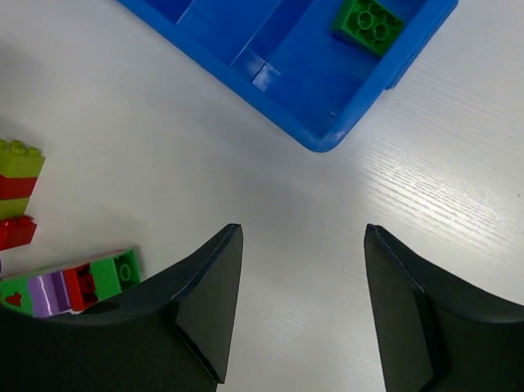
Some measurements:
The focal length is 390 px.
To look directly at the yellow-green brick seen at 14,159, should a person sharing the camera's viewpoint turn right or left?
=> Left.
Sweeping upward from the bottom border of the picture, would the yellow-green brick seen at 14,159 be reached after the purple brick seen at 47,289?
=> Yes.
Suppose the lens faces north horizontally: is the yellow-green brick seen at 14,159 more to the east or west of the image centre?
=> West.
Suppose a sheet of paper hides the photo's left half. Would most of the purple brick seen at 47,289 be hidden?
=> Yes.
